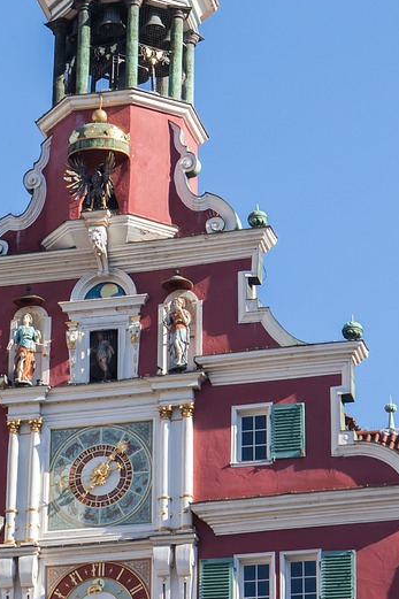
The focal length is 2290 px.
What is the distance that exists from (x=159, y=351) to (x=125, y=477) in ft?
7.49

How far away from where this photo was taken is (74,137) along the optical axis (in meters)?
40.8

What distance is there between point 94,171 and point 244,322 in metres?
4.22

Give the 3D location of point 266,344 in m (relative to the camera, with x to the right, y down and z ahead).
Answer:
(1.12, 0.75, 38.45)

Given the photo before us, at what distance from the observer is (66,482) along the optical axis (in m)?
38.5

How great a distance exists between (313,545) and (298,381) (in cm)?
288

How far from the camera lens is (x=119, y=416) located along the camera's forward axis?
38.6 metres

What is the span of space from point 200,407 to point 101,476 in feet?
6.65

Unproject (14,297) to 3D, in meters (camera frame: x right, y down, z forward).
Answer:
(-3.25, -0.04, 40.12)

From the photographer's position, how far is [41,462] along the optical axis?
3865cm

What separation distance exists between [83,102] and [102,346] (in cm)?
505

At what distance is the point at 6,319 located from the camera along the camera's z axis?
39985mm

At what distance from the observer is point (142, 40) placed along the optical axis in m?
43.8

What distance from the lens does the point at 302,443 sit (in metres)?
37.5

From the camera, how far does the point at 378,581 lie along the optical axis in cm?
3620

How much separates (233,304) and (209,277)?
69cm

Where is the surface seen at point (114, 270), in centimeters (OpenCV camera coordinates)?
(-148, -50, 3969)

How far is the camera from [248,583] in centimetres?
3701
